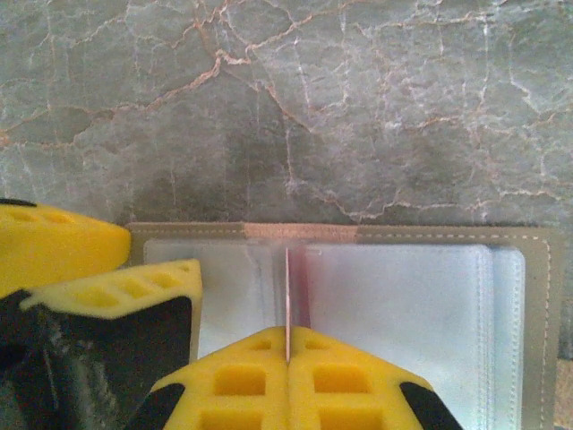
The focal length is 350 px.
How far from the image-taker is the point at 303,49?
0.389 ft

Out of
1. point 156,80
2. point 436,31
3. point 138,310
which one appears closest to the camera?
point 138,310

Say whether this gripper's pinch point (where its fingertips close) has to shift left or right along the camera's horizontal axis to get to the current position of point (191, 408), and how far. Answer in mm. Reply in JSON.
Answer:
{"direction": "left", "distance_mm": 17}

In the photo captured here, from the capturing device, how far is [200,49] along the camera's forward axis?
0.13 m

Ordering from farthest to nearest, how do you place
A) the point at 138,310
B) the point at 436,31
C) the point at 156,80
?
1. the point at 156,80
2. the point at 436,31
3. the point at 138,310

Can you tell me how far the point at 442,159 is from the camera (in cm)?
11.0

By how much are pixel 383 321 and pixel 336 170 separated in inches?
2.12

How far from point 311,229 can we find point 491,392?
0.08 meters

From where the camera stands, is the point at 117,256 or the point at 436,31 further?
the point at 117,256

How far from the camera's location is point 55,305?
7.5 centimetres

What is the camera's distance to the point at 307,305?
0.13 m

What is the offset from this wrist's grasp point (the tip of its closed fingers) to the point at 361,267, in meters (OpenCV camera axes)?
(0.024, -0.016, 0.026)

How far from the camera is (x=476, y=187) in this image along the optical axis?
0.354 ft

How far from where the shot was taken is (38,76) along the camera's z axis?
0.16m

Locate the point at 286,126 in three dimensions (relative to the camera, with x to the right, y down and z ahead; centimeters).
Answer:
(-0.1, -3.0, 12.4)

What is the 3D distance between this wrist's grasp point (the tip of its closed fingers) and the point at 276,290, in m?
0.04

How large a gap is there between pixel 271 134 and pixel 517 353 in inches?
4.28

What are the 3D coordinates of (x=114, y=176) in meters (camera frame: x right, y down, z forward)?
(-0.077, -0.015, 0.152)

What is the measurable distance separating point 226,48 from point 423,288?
10.9 cm

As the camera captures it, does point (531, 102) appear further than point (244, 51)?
No

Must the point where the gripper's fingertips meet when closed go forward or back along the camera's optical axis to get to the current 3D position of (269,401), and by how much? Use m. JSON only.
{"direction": "back", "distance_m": 0.035}

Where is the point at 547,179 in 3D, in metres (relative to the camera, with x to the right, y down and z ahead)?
(0.075, -0.010, 0.102)

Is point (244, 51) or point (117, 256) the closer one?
point (244, 51)

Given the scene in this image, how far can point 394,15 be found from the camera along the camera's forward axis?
10.8 cm

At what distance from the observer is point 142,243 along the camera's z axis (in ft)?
0.49

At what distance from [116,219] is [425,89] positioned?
0.13 m

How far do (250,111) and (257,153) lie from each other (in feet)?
0.05
